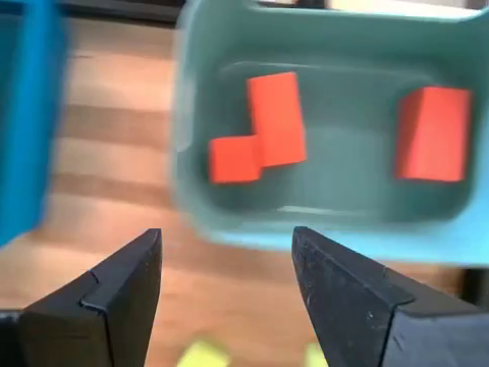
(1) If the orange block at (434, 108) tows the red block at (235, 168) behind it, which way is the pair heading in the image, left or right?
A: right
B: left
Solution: A
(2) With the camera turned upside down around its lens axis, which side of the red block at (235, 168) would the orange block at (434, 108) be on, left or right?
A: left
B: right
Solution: A
